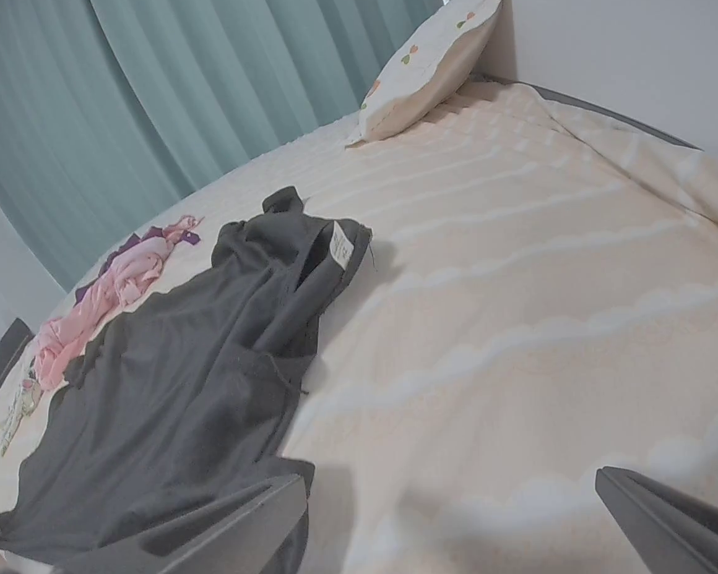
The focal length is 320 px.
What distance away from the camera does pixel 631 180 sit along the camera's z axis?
21.5cm

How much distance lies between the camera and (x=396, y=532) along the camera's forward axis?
10.7 centimetres

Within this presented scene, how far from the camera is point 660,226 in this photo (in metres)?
0.16

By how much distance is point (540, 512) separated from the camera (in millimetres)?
86

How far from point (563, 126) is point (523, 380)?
36.0 cm

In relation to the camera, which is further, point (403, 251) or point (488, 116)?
point (488, 116)

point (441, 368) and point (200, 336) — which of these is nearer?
point (441, 368)

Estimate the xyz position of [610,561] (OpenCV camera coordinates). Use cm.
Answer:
(7.6, 9.0, 6.0)

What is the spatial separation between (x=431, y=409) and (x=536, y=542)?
7.5 cm

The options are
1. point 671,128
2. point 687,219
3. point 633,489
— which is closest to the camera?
point 633,489

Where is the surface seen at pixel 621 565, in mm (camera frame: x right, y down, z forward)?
(79, 91, 57)

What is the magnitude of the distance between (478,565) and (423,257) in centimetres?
20.3

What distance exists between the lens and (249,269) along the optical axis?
0.36 m

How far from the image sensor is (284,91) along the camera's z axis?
4.807ft

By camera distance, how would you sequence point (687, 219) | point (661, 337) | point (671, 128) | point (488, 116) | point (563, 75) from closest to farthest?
point (661, 337) < point (687, 219) < point (671, 128) < point (563, 75) < point (488, 116)

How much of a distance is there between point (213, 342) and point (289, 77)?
1.56 m

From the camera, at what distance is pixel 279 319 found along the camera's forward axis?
8.62 inches

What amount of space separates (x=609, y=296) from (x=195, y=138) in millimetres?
1971

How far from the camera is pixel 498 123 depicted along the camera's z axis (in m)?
0.44

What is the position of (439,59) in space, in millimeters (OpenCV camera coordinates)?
(124, -421, 512)

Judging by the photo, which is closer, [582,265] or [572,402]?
[572,402]

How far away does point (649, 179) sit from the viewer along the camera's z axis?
190mm

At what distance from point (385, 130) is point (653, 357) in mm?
620
